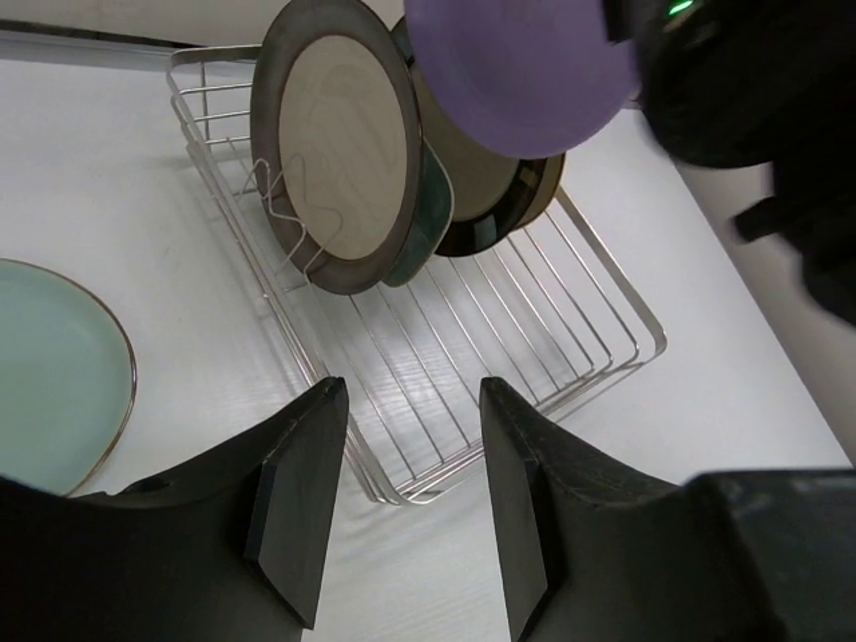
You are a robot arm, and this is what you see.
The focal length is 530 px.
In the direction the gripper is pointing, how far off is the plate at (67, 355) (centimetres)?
14 cm.
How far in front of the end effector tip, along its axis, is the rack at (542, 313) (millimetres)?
294 mm.
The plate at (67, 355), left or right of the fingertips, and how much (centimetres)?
26 cm left.
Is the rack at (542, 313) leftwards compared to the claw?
No.
